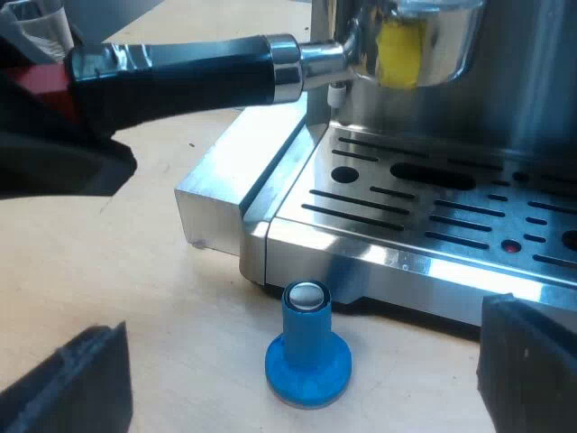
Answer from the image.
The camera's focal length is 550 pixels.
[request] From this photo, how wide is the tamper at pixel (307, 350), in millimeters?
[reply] Roughly 46 millimeters.
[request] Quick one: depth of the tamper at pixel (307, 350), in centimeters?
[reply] It's roughly 29.4 centimeters from the lens.
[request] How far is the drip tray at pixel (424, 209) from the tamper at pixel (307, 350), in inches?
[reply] Straight line: 4.7 inches.
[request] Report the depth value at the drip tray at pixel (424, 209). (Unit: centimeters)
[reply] It's about 34.6 centimeters away.
